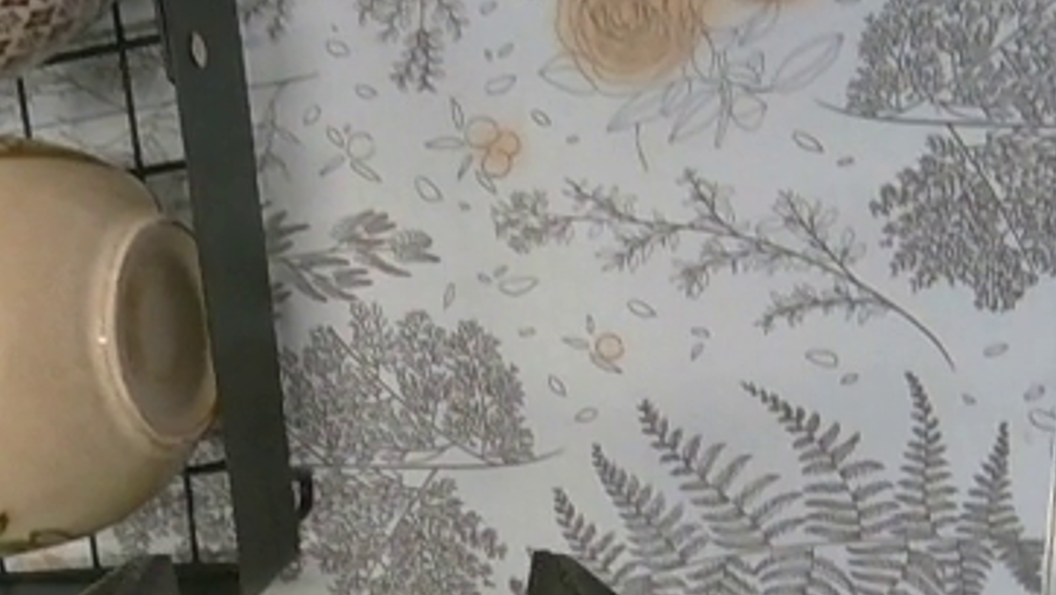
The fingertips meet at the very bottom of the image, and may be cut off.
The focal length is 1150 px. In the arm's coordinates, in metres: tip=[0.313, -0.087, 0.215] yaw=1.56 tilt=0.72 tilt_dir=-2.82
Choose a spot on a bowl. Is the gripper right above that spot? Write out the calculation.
Bowl: at (13, 333)
Spot straight below the gripper: (550, 366)
Gap right in the picture ~ -0.108 m
Gap up in the picture ~ 0.019 m
Picture right, in the arm's axes = (cos(yaw), sin(yaw)) = (cos(1.56), sin(1.56)) = (0.011, 1.000)
Picture up, in the arm's axes = (-sin(yaw), cos(yaw)) = (-1.000, 0.011)
Move = gap right * picture right + gap up * picture up = -0.108 * (0.011, 1.000) + 0.019 * (-1.000, 0.011) = (-0.020, -0.108) m
Target = tip + move = (0.313, -0.087) + (-0.020, -0.108) = (0.293, -0.195) m
Distance to move = sqrt((-0.020)**2 + (-0.108)**2) = 0.110 m
Lined up (within 0.02 m)? 0.110 >= 0.02, so no
